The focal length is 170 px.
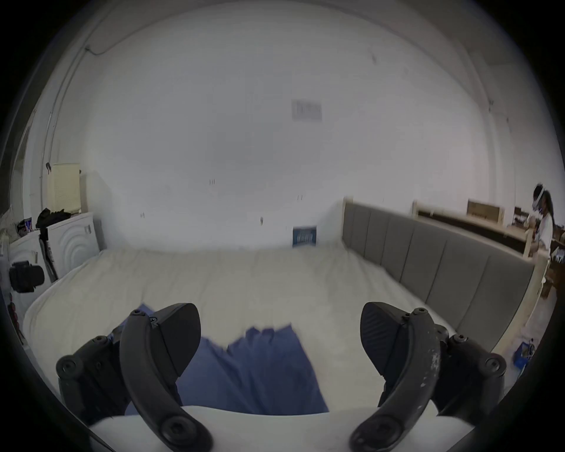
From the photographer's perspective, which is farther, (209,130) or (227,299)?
(209,130)

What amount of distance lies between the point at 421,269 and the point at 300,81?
1.398 meters

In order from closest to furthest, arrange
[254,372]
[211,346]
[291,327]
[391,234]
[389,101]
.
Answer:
1. [254,372]
2. [211,346]
3. [291,327]
4. [391,234]
5. [389,101]

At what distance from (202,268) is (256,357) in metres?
0.612

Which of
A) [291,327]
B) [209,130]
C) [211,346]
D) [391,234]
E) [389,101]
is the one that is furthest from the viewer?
[389,101]

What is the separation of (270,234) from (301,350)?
35.37 inches

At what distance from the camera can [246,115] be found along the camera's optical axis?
3.235 ft

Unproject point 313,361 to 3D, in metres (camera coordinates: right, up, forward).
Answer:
(0.080, -0.346, 0.334)

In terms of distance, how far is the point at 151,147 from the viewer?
92.9cm

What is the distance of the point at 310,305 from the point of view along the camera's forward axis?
0.548 meters

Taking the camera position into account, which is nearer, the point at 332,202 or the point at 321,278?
the point at 321,278

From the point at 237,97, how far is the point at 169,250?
126.4 cm

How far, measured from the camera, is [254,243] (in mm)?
1205

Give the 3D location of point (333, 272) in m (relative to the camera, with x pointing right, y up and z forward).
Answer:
(0.242, -0.221, 0.755)

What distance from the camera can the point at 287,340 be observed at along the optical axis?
0.388 metres

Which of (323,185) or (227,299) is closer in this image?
(227,299)

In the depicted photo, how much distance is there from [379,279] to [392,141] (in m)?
1.245

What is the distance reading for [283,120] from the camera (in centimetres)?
102.8

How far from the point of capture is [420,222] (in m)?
0.482

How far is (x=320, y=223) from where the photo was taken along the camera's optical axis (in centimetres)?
123.7

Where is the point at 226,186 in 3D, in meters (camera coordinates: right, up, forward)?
(-0.386, 0.275, 1.090)

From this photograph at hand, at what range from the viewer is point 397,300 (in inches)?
18.95

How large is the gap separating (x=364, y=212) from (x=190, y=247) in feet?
4.009
